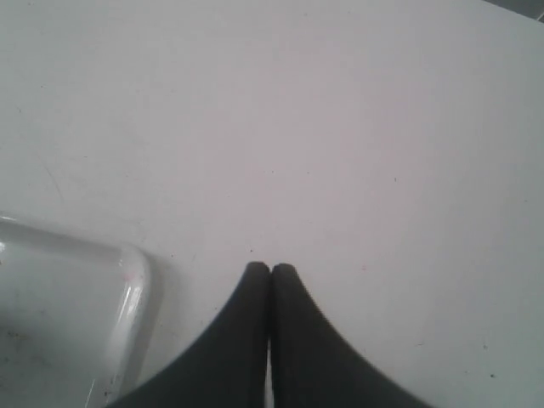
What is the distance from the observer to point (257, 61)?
0.381 meters

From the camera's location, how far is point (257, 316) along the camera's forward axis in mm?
88

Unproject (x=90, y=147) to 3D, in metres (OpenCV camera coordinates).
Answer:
(-0.145, -0.031, 0.340)

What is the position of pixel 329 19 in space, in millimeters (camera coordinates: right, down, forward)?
(56, -161, 405)

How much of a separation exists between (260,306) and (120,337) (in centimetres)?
23.4

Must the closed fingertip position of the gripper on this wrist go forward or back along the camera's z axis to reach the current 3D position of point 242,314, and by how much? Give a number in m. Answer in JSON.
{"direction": "back", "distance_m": 0.032}

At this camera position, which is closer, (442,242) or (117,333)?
(117,333)

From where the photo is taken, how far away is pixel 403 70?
391 millimetres

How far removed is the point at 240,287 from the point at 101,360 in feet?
0.763

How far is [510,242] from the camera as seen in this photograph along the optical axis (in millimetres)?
340

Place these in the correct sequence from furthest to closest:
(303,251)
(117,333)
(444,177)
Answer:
1. (444,177)
2. (303,251)
3. (117,333)

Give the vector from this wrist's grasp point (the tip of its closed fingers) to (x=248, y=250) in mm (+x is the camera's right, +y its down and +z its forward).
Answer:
(-16, 17, 200)

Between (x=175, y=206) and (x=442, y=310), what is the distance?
21.8 centimetres

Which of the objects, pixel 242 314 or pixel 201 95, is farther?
pixel 201 95

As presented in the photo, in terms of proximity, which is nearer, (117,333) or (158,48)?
(117,333)

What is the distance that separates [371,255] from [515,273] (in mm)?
115

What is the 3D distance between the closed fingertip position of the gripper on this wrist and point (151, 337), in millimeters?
206

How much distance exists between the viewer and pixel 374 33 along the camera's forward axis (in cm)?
40.3

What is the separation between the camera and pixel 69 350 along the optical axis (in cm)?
28.5

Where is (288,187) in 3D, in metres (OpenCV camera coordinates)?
(0.014, 0.001, 0.341)

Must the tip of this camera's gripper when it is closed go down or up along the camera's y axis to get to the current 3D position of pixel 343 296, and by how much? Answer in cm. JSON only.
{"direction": "down", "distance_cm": 5.0}

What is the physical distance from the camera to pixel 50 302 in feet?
0.967

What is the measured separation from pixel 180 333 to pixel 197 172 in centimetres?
12.2

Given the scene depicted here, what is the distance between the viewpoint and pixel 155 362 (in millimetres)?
288

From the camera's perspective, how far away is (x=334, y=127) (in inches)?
14.33

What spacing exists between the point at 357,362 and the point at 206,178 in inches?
10.86

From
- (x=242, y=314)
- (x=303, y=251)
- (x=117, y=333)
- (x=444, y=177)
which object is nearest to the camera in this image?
(x=242, y=314)
